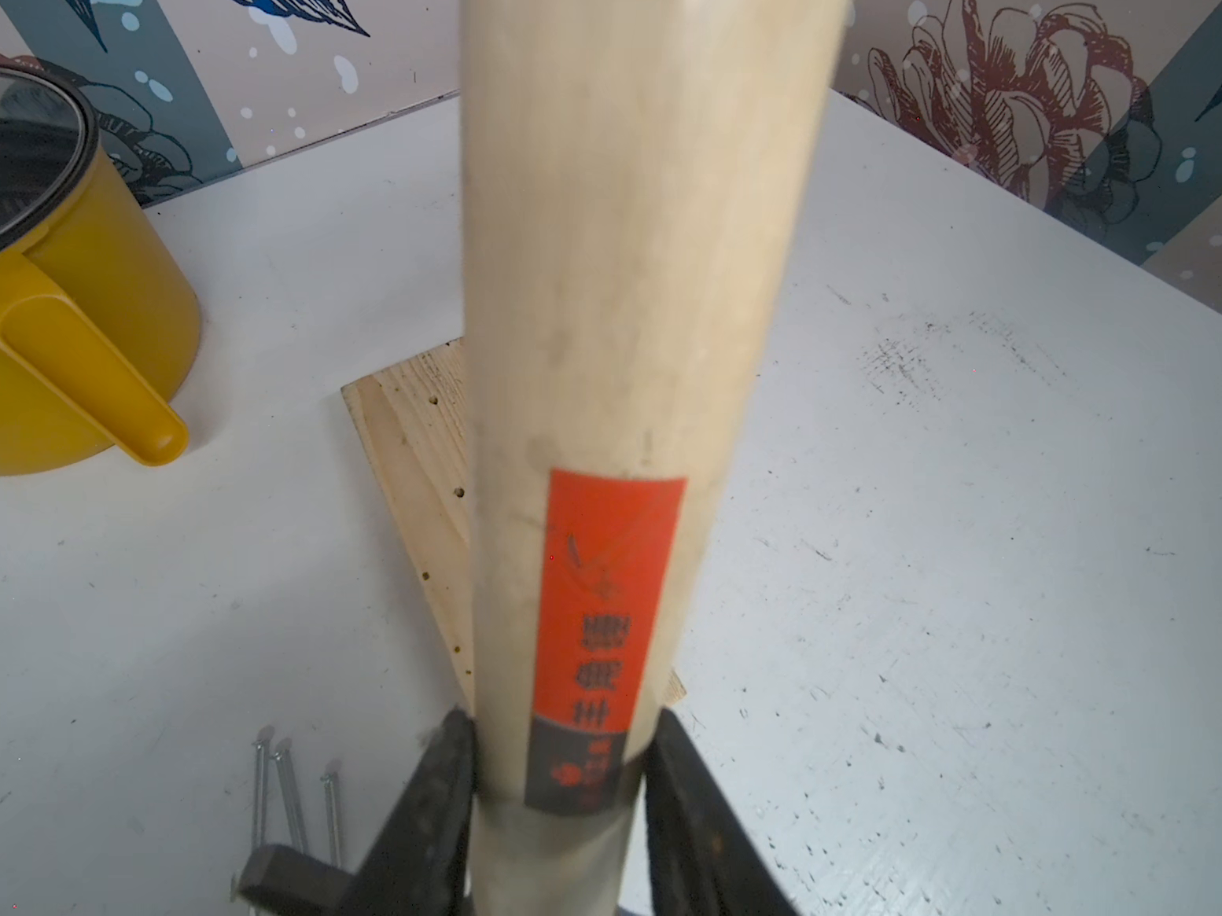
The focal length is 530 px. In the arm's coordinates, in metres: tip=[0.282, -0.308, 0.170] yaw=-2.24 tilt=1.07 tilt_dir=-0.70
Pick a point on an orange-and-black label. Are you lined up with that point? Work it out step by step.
Orange-and-black label: at (609, 618)
Going straight down, the gripper lands at: (557, 733)
Error right in the picture ≈ 0.004 m
Error up in the picture ≈ 0.007 m
Picture right, in the arm's axes = (cos(yaw), sin(yaw)) = (cos(-2.24), sin(-2.24)) = (-0.620, -0.784)
Picture up, in the arm's axes = (-sin(yaw), cos(yaw)) = (0.784, -0.620)
Move = error right * picture right + error up * picture up = 0.004 * (-0.620, -0.784) + 0.007 * (0.784, -0.620) = (0.003, -0.007) m
New position = tip + move = (0.282, -0.308) + (0.003, -0.007) = (0.285, -0.315) m
Distance to move = sqrt(0.003^2 + (-0.007)^2) = 0.008 m
Lined up (within 0.02 m)? 0.008 < 0.02, so yes
